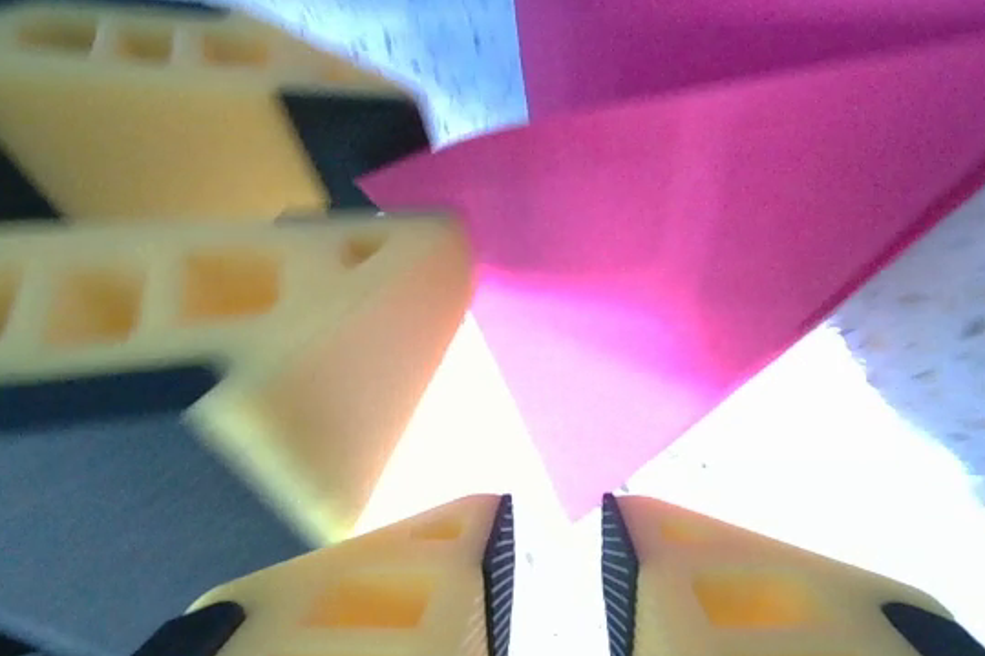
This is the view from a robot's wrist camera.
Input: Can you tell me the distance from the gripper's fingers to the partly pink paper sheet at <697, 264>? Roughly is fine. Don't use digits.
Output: four centimetres
